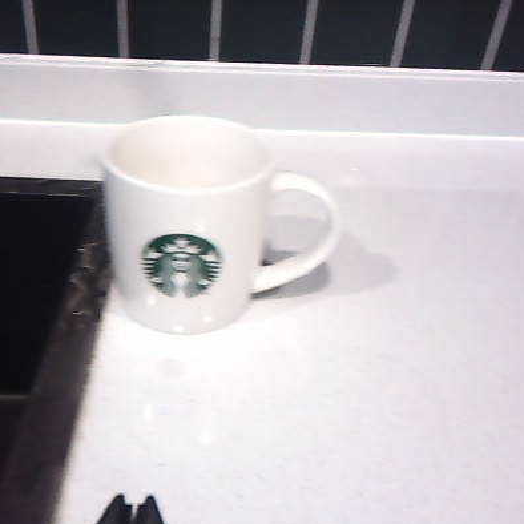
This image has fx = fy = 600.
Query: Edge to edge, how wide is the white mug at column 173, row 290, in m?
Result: 0.118 m
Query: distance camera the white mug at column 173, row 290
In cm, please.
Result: 30.6 cm
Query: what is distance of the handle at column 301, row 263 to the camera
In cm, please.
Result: 33.3 cm
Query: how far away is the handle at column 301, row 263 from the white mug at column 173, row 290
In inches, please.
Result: 3.0 in
